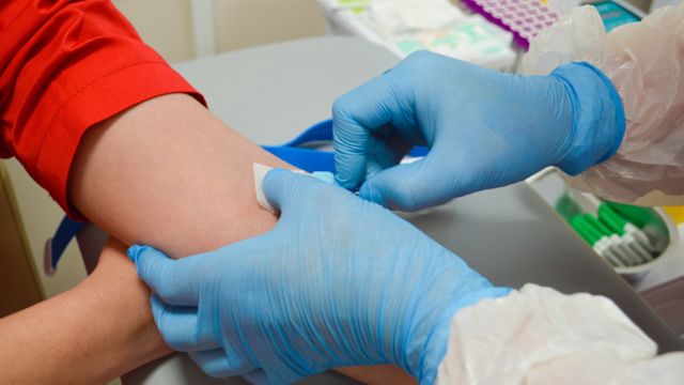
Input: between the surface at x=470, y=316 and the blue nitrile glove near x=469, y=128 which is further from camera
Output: the blue nitrile glove near x=469, y=128
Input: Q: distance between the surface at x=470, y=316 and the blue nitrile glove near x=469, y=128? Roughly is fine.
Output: 15 cm
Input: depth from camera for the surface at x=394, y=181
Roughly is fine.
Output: 53 cm
